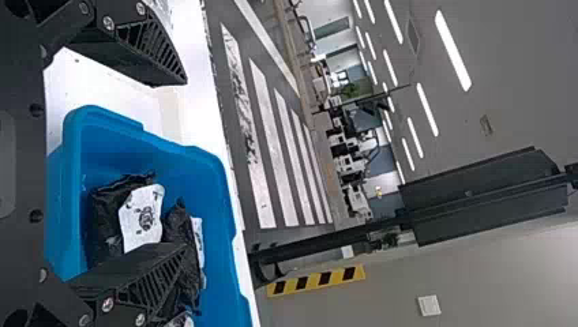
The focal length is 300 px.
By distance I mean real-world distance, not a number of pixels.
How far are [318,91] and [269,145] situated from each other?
472.5 centimetres

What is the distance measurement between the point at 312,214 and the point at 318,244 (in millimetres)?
3314

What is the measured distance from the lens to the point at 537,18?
2564 mm

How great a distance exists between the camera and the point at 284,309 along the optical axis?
2322 mm

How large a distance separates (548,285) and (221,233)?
236.0 cm

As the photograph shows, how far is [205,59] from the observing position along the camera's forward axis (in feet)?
2.25

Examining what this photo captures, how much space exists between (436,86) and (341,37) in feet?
9.82

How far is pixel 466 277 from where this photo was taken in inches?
79.02

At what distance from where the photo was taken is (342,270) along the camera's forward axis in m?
2.26

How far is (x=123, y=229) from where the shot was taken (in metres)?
0.27

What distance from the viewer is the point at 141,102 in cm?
43.1

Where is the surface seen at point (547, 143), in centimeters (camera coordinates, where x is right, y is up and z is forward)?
(247.6, 18.0, 286.3)

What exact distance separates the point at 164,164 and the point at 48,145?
0.12 metres

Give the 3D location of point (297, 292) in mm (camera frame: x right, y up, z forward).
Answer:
(34, -1024, 2318)

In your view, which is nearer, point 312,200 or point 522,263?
point 522,263

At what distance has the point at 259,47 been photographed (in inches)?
186.13

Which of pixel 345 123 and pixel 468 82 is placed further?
pixel 345 123

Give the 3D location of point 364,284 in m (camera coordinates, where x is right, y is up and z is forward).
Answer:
(0.528, -0.908, 2.192)

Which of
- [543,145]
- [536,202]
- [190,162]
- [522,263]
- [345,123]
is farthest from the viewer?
[345,123]

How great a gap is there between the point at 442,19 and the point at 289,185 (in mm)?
3323

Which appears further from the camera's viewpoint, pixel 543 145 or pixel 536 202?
pixel 543 145

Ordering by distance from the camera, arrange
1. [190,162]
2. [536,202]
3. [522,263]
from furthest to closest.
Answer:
[522,263] > [536,202] > [190,162]

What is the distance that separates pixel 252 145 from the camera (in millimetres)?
3102
